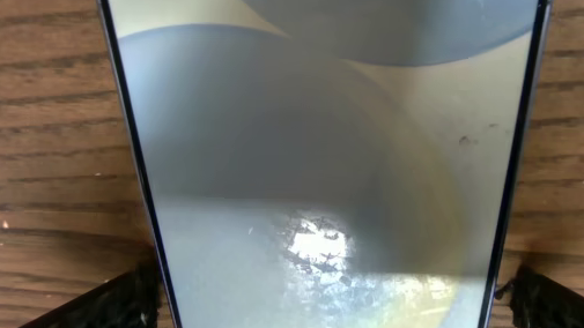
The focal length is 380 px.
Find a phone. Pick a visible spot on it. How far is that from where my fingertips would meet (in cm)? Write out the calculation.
Where the fingertips would meet: pixel (336, 289), depth ~ 9.5 cm
Phone: pixel (327, 67), depth ~ 6.6 cm
Forward = object depth - fingertip depth = 6.6 - 9.5 = -2.9 cm
Right of the fingertips ~ -0.1 cm
Down from the fingertips ~ -4.9 cm
Straight-line distance = sqrt(forward**2 + right**2 + down**2) = sqrt((-2.9)**2 + (-0.1)**2 + (-4.9)**2) = 5.7 cm
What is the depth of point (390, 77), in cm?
6.7
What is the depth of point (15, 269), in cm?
9.4
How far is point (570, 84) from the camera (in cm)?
7.5
